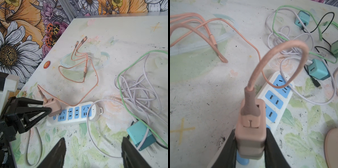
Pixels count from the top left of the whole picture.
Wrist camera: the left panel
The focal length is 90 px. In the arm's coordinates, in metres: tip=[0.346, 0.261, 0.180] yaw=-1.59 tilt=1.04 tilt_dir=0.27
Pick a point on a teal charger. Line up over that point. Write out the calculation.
Teal charger: pixel (141, 134)
Spot straight below the gripper: (123, 143)
Offset right in the picture ~ 0.044 m
Offset up in the picture ~ 0.014 m
Picture right, in the arm's axes = (cos(yaw), sin(yaw)) = (cos(-1.59), sin(-1.59)) = (-0.019, -1.000)
Picture up, in the arm's axes = (-sin(yaw), cos(yaw)) = (1.000, -0.019)
Move = offset right * picture right + offset up * picture up = 0.044 * (-0.019, -1.000) + 0.014 * (1.000, -0.019) = (0.013, -0.044) m
Goal = tip + move = (0.346, 0.261) + (0.013, -0.044) = (0.359, 0.217) m
Distance to move = sqrt(0.013**2 + (-0.044)**2) = 0.046 m
Already lined up (within 0.02 m)? 0.046 >= 0.02, so no
